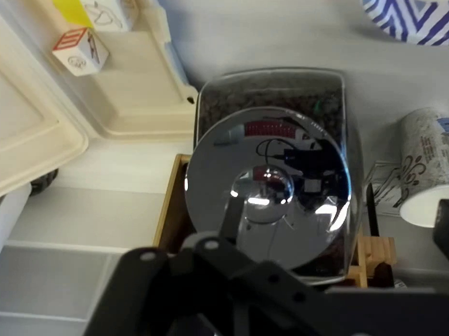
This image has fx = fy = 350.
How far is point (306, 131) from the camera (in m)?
0.261
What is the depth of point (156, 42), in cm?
34.4
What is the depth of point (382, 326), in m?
0.079
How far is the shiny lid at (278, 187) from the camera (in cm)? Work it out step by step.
True span: about 13.0 cm
Edge pixels: (197, 145), (346, 222)
Apparent span = sqrt((346 - 197)^2 + (222 - 145)^2) = 168 px
Depth = focal length * true span / apparent span = 350 * 13.0 / 168 = 27.1 cm
